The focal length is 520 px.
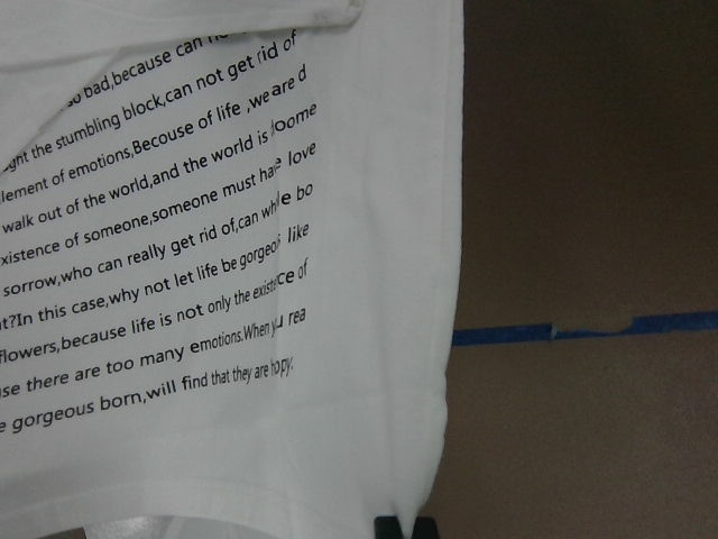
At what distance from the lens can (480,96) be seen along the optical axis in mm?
281

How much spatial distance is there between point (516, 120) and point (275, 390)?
0.619 feet

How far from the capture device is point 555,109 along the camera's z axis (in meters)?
0.273

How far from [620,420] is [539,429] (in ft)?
0.148

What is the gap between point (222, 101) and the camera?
26.9 cm

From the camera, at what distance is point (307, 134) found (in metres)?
0.250

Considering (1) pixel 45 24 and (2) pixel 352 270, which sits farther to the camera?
(1) pixel 45 24

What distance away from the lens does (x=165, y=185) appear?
276 millimetres

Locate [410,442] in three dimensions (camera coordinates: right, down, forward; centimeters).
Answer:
(1.8, 6.5, 19.3)

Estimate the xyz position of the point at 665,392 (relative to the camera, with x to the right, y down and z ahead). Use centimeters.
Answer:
(16.9, 6.9, 28.6)

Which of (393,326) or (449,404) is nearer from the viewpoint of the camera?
(393,326)

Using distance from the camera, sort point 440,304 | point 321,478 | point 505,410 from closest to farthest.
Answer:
point 440,304, point 321,478, point 505,410

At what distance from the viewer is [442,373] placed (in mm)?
202

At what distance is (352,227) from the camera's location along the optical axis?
22.3cm

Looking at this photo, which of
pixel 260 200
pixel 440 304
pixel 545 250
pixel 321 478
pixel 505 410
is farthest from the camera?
pixel 505 410

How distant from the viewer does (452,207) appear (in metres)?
0.212

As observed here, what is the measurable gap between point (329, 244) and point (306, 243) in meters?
0.017

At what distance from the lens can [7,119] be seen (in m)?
0.293

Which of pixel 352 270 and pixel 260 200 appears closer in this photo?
pixel 352 270

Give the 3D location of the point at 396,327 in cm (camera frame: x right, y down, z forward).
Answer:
(1.4, 2.3, 20.1)

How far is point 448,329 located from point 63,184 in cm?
22.8

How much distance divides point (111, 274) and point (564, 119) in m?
0.254

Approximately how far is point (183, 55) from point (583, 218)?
232mm
